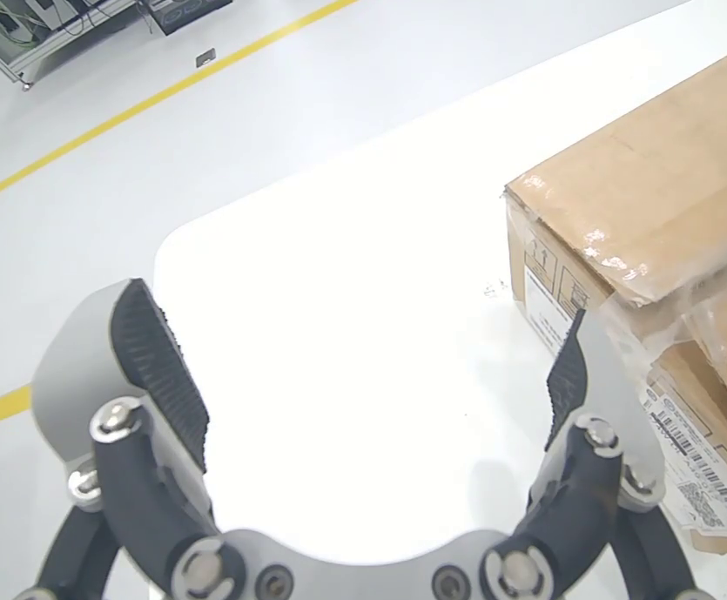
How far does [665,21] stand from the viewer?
0.491 metres

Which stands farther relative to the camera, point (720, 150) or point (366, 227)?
point (366, 227)

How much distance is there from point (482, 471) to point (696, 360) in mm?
199

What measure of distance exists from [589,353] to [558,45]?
5.548 feet

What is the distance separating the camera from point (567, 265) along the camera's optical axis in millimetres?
248

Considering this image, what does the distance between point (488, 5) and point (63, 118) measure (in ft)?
7.877

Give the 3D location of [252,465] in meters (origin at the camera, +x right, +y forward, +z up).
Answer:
(-0.110, 0.414, -0.165)

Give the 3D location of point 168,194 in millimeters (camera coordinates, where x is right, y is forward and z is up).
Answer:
(-803, 1692, 434)

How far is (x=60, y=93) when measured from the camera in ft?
8.376

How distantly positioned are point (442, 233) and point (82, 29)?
11.087 feet

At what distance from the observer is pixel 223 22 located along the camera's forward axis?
227.4 cm

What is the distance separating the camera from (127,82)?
7.540 ft

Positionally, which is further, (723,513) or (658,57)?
(658,57)

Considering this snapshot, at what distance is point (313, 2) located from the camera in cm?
206.0

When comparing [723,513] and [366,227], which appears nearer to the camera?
[723,513]

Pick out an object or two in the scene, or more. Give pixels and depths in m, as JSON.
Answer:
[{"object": "white barcode label", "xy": [696, 469], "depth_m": 0.224}]

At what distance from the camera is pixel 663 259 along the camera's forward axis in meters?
0.216

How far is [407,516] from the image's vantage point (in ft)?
1.144
